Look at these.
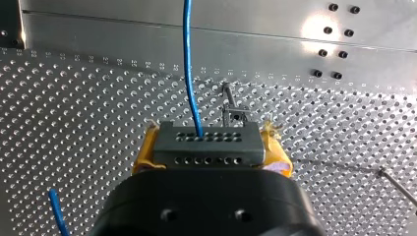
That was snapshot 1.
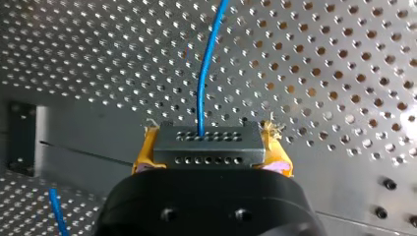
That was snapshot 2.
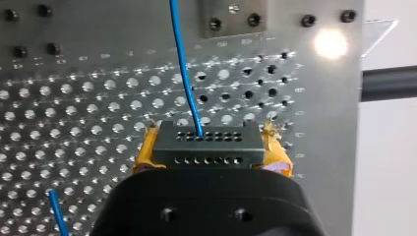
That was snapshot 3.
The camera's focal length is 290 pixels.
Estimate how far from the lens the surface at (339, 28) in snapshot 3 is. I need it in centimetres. 23.6 cm
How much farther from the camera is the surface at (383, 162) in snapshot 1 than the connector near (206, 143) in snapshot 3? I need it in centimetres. 37.4 cm
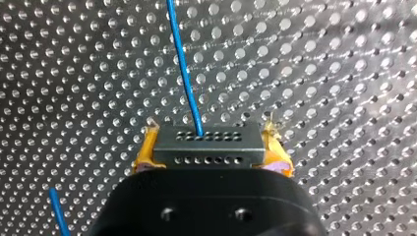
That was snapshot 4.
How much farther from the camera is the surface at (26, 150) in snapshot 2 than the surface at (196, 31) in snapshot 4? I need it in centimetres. 13.4 cm
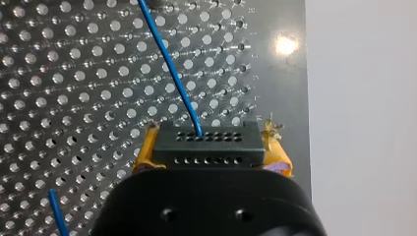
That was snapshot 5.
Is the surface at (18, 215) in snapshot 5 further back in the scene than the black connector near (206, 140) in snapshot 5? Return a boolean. True
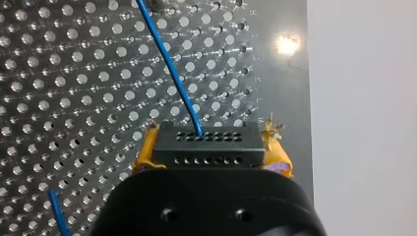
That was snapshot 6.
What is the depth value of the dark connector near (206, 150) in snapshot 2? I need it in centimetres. 11.0 cm
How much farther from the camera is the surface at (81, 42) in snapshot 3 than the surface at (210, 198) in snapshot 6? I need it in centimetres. 17.8 cm
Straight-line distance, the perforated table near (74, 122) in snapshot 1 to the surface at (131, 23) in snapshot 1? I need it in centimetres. 17.8 cm
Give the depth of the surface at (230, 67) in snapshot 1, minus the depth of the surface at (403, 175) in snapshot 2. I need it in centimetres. 15.3 cm
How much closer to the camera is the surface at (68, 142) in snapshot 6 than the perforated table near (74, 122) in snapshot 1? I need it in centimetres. 17.5 cm
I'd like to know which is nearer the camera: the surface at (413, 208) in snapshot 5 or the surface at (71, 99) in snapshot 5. The surface at (71, 99) in snapshot 5
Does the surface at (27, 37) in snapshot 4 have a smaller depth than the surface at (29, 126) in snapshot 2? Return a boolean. True
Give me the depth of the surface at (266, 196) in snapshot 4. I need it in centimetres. 7.8 cm
